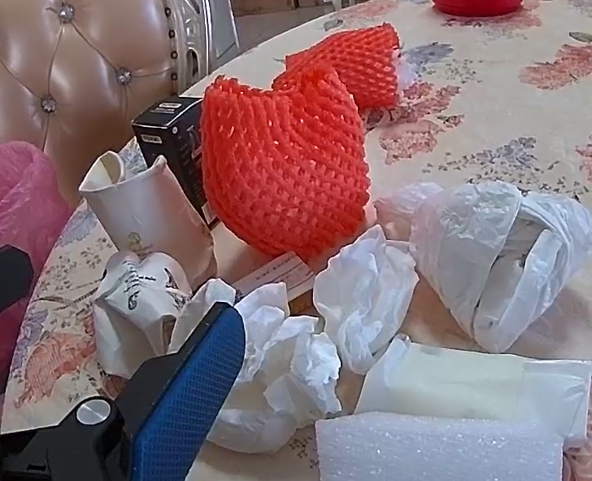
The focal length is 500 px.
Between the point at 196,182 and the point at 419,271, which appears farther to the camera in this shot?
the point at 196,182

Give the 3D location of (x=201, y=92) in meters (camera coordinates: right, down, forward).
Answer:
(-0.117, -0.168, 0.568)

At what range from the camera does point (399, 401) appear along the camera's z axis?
19.3cm

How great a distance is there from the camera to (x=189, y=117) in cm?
31.2

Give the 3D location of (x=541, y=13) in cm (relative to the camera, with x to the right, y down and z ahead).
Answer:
(34.1, -32.4, 59.8)

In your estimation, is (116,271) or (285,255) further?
(285,255)

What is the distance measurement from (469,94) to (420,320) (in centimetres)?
27.7

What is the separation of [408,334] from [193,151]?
0.585ft

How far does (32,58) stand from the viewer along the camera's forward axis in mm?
606

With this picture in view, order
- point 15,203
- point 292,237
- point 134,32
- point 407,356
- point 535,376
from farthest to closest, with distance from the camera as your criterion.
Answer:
1. point 134,32
2. point 15,203
3. point 292,237
4. point 407,356
5. point 535,376

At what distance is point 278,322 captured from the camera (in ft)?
0.685

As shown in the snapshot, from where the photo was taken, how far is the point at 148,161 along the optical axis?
0.329 metres

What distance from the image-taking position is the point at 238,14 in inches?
155.15

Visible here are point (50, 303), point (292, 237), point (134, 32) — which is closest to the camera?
point (292, 237)

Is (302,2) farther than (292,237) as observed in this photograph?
Yes

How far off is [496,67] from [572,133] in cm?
15.5

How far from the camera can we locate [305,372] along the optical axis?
19.6 centimetres

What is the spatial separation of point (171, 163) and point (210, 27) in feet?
1.417

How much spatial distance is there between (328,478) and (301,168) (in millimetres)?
164

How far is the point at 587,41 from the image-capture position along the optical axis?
49.4cm

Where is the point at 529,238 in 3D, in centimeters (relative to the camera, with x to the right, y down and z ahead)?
(10.2, 0.0, 20.4)

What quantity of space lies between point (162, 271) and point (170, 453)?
0.607ft

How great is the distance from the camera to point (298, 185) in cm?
26.3
